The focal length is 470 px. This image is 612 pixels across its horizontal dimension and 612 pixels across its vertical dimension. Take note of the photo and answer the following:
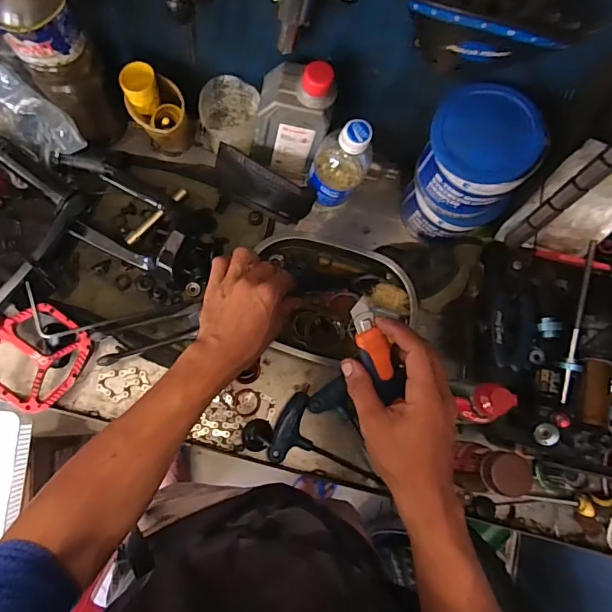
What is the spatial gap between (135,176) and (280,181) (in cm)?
18.7

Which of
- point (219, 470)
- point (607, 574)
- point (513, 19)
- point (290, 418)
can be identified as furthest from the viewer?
point (219, 470)

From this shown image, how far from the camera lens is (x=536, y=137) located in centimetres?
47.0

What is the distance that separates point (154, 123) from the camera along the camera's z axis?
0.556m

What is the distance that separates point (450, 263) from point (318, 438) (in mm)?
266

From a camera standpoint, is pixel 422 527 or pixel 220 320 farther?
pixel 220 320

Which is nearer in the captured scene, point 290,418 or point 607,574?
point 290,418

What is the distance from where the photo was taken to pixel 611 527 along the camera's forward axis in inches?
23.44

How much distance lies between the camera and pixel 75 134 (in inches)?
20.61

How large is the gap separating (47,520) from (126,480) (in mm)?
64

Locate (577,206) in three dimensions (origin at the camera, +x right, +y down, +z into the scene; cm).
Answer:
(29.5, -11.0, 56.3)

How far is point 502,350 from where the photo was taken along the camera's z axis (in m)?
0.579

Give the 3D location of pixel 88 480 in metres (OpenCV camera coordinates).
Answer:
(-0.179, 0.143, 0.363)

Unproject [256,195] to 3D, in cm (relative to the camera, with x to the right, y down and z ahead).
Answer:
(-6.6, -13.7, 58.3)

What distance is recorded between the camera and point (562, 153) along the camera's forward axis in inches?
19.43

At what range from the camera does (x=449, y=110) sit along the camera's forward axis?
1.570 feet

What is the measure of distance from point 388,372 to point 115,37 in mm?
461

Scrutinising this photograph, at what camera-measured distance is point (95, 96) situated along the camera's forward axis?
0.528 m

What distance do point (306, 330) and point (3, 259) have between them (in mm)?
376

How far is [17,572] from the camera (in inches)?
11.41

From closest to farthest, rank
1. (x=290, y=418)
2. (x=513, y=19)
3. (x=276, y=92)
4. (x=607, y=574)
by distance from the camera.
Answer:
(x=513, y=19) → (x=276, y=92) → (x=290, y=418) → (x=607, y=574)

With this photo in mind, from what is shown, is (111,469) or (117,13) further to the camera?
(117,13)

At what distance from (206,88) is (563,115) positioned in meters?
0.375
